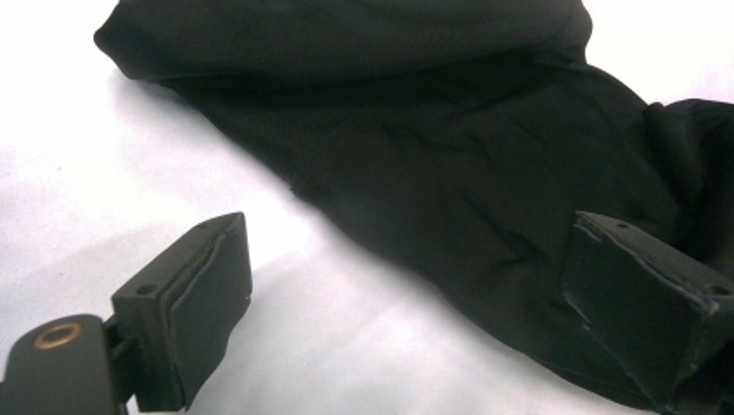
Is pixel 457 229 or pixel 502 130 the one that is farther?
pixel 502 130

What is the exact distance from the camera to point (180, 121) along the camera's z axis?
0.137 m

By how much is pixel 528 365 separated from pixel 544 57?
0.164 meters

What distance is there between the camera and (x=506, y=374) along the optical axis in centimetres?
13.0

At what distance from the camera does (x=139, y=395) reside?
63mm

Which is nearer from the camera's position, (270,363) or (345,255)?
(270,363)

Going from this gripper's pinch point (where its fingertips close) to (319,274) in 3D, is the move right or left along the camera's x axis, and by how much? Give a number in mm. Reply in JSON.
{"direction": "left", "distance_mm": 26}

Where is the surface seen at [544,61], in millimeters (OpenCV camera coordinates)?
(98, -81, 207)

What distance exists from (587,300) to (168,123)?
0.141 meters

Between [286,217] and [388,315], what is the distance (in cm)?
4.9

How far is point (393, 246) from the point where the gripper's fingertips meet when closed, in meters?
0.009

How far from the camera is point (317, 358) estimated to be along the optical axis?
115mm

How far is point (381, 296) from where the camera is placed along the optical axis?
130 mm

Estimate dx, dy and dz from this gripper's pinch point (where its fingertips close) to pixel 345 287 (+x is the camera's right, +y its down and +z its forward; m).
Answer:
(-0.017, 0.020, 0.014)

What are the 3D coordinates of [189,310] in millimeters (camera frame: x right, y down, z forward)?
(-32, 18, 66)

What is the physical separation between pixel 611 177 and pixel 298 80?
6.26 inches

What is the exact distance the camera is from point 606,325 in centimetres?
7.7

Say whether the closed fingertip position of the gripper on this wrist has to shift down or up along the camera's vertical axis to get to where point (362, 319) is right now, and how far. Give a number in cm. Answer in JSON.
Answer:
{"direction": "down", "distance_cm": 2.9}

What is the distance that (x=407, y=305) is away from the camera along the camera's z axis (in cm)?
13.1

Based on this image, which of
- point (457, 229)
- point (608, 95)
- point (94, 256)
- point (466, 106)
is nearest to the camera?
point (94, 256)

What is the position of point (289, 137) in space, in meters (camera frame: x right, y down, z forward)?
(-0.027, -0.024, 0.129)

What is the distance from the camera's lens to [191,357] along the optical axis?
0.067 m

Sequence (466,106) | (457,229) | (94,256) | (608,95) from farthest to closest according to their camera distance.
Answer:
(608,95) → (466,106) → (457,229) → (94,256)

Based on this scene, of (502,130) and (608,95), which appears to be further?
(608,95)

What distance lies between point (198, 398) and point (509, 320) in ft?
0.315

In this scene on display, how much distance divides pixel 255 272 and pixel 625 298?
0.099m

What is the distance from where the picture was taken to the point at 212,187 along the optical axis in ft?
0.424
